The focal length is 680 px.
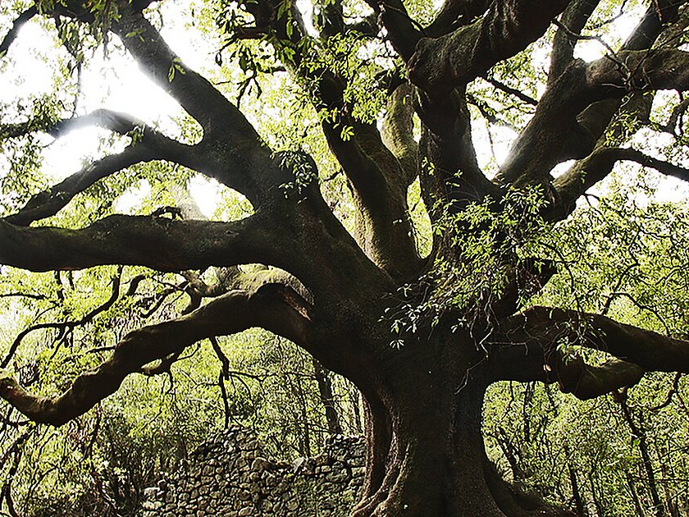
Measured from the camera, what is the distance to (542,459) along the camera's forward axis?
26.6 ft

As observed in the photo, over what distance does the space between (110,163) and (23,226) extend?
0.98 meters

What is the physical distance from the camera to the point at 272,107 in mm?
8592

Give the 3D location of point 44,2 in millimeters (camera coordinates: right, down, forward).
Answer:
(-1324, -1133, 2966)

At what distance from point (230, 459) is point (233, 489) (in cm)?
41

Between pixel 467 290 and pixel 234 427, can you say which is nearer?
pixel 467 290

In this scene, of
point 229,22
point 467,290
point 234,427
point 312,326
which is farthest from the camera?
point 234,427

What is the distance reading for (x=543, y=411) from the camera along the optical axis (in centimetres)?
841

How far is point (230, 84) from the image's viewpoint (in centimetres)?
834

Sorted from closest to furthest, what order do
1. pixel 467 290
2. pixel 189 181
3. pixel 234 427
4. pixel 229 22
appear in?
pixel 229 22 < pixel 467 290 < pixel 189 181 < pixel 234 427

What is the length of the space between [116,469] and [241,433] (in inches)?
88.3

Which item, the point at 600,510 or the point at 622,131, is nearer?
the point at 622,131

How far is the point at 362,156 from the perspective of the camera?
602 cm

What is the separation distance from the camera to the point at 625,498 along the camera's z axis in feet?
26.2

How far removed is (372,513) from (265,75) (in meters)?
5.41

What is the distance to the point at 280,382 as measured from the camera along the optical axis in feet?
38.5

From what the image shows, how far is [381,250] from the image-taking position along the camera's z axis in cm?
635

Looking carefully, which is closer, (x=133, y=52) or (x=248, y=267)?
(x=133, y=52)

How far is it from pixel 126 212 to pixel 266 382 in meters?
4.63

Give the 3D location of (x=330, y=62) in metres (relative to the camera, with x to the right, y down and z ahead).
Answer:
(-0.09, -1.33, 4.67)

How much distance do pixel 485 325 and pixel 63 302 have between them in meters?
4.68

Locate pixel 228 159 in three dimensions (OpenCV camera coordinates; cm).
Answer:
(-99, -84, 580)

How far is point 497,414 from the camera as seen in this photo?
9157 millimetres
